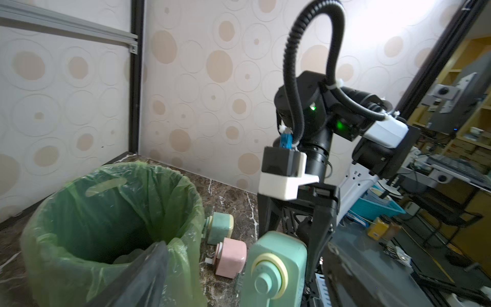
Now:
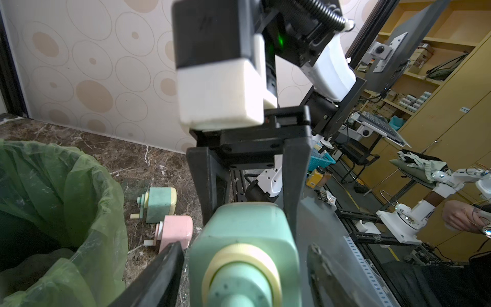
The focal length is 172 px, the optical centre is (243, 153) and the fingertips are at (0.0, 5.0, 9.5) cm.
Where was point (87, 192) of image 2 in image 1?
[181, 203]
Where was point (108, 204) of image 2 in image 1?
[199, 209]
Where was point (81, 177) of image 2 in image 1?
[181, 191]
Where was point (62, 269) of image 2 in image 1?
[177, 243]
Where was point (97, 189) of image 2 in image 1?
[190, 200]
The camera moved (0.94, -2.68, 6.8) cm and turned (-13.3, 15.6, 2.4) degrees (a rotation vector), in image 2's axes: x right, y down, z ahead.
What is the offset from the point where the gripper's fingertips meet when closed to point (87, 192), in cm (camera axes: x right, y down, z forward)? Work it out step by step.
In image 1: (181, 203)
Lens distortion: small
Corrected for the turn = (181, 203) rotated by (13.3, -15.6, -2.4) degrees = (127, 169)
Shift in x = 127 - 87 = 40 px
Pixels from centre = 127 - 243 = -116 px
Depth = (focal length * move right - pixels from centre * move ahead) / shift = (172 * 0.94 - (-116) * 6.8) / 40 = (161.68 - (-788.8)) / 40 = 950.48 / 40 = 23.8 cm
Right of the camera: about -21.7 cm
Down from the camera: about 5.1 cm
Offset = (right, down, depth) - fingertips = (-21.7, 5.1, 23.8) - (0.0, 5.0, 9.5) = (-21.7, 0.1, 14.3) cm
Between the fingers? no
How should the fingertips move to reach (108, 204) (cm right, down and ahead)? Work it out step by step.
In image 1: (199, 209)
Lens distortion: small
Corrected for the turn = (199, 209) rotated by (13.3, -15.6, -2.4) degrees = (149, 174)
Shift in x = 149 - 108 = 41 px
Pixels from centre = 149 - 243 = -94 px
Depth = (focal length * move right - pixels from centre * move ahead) / shift = (172 * 0.94 - (-94) * 6.8) / 41 = (161.68 - (-639.2)) / 41 = 800.88 / 41 = 19.5 cm
Right of the camera: about -15.3 cm
Down from the camera: about 5.5 cm
Offset = (right, down, depth) - fingertips = (-15.3, 5.5, 19.5) - (0.0, 5.0, 9.5) = (-15.3, 0.5, 10.0) cm
Between the fingers? no
